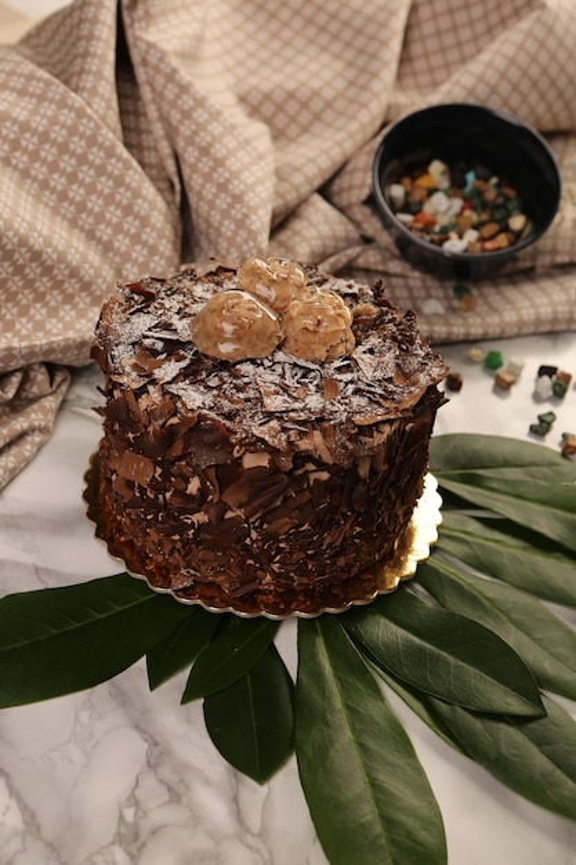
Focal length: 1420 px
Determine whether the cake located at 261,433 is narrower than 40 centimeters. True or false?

true

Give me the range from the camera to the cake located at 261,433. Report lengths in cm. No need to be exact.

Close to 62 centimeters.

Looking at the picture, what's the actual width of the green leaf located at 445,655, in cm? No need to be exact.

4 centimeters wide.

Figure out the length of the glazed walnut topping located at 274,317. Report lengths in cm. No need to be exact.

Somewhere around 7 centimeters.

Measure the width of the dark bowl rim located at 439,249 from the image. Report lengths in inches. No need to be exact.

I'd put it at 5 inches.

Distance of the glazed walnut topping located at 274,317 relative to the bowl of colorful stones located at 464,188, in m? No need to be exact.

My estimate is 0.31 meters.

